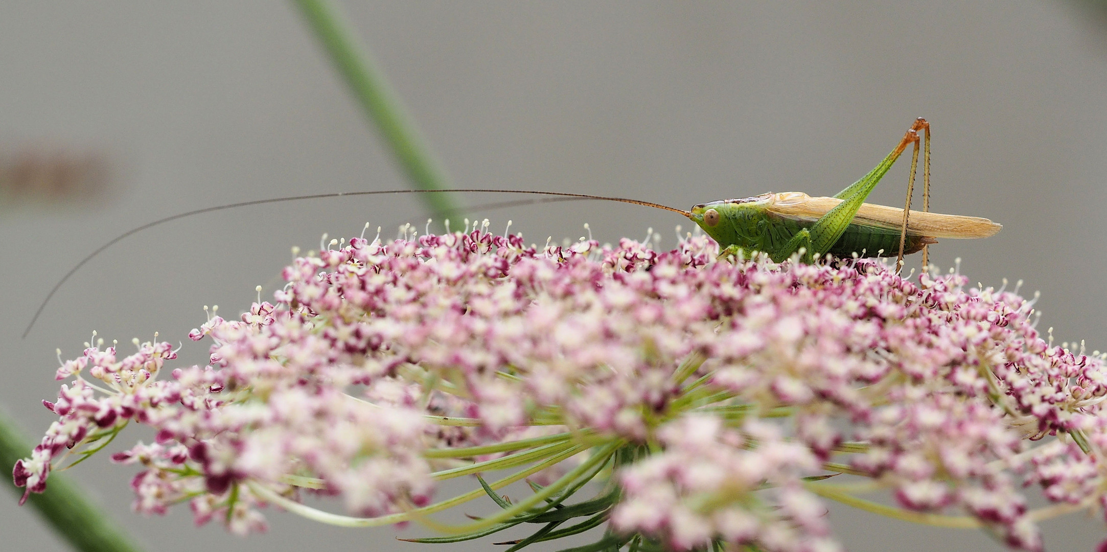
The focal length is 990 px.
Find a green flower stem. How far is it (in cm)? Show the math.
Position in the image: (400, 515)
Opposite edges: (257, 496), (582, 449)
Size in pixels = √((582 − 257)² + (496 − 449)²) = 328 px
True size ≈ 2.3 cm
Distance from the camera = focal length × true size / size in pixels = 990 × 2.3 / 328 = 6.9 cm
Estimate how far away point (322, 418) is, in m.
0.063
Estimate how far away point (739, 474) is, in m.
0.057
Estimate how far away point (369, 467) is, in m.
0.060
